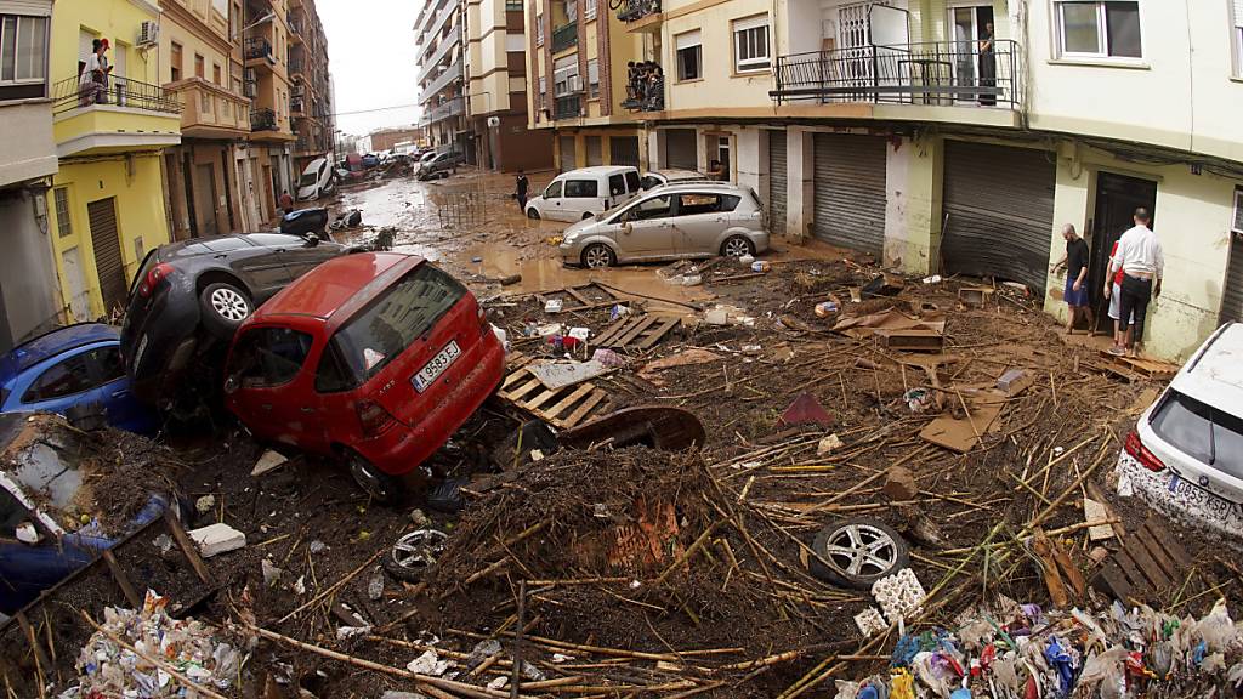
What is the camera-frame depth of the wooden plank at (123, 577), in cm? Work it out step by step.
Edge pixels: (104, 551), (139, 607)
True span across the view: about 41.9 cm
Span in the image = sqrt((139 - 104)^2 + (607 - 551)^2) = 66 px
Focal length: about 900 px
Depth = focal length * true span / span in the image = 900 * 41.9 / 66 = 571.4 cm
